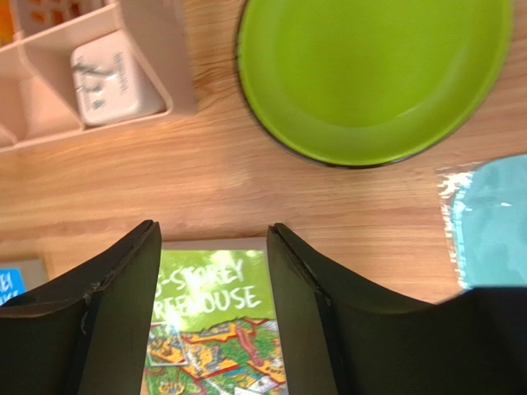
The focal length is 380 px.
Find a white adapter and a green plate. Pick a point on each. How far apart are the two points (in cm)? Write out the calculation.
White adapter: pixel (118, 95), depth ≈ 25.5 cm
Green plate: pixel (372, 54), depth ≈ 23.6 cm
Offset across the image ≈ 16.7 cm
Depth offset = 25.5 - 23.6 = 1.9 cm
Distance = sqrt(offset across the image^2 + depth offset^2) = sqrt(16.7^2 + 1.9^2) = 16.8 cm
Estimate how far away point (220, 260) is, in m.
0.28
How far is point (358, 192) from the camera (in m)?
0.26
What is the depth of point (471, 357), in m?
0.04
